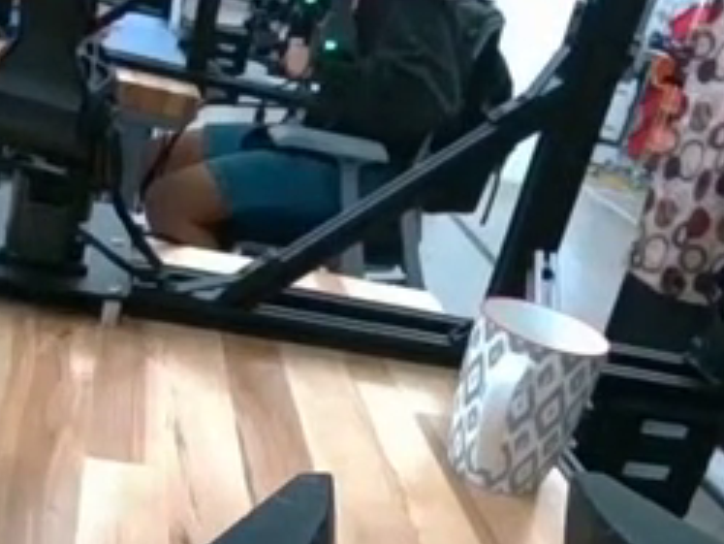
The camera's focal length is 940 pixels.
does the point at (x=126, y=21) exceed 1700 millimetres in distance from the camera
yep
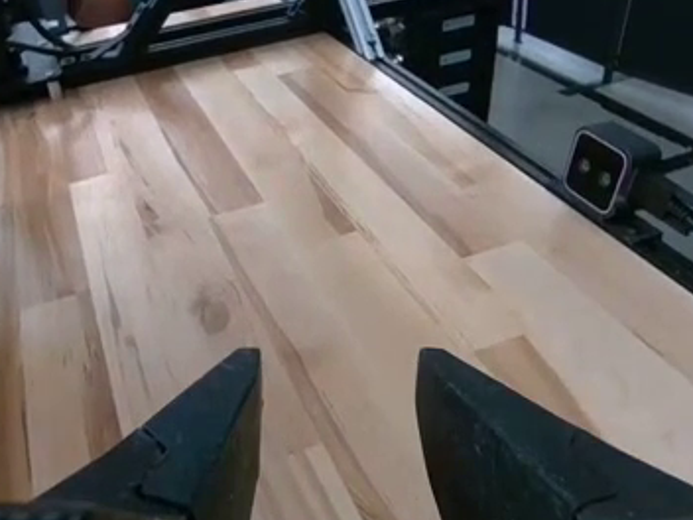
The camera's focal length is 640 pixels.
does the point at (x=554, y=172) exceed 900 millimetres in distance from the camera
nope
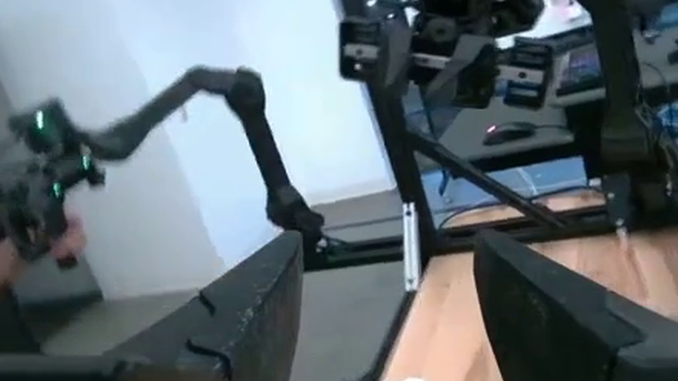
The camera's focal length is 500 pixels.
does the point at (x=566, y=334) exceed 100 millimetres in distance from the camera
nope
